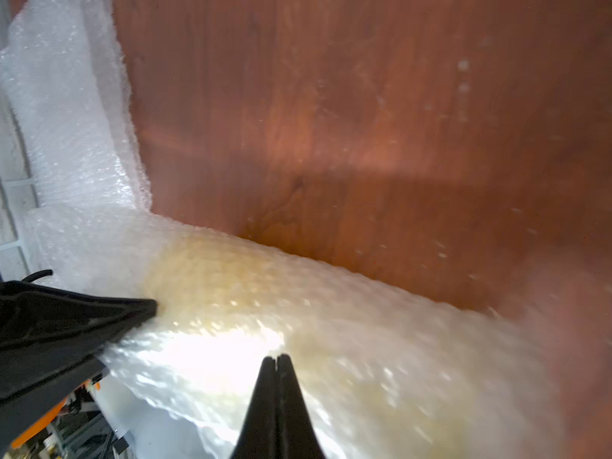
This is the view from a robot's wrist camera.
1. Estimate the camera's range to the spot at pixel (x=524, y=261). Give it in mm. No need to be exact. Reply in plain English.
About 116 millimetres.
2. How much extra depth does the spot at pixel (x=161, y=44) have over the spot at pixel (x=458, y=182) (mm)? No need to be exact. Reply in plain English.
Around 59 millimetres, I think.
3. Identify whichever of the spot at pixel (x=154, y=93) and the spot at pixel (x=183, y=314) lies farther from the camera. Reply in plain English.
The spot at pixel (x=154, y=93) is farther.
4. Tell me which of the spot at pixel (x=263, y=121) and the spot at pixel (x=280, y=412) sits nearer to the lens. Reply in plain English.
The spot at pixel (x=280, y=412) is nearer the lens.
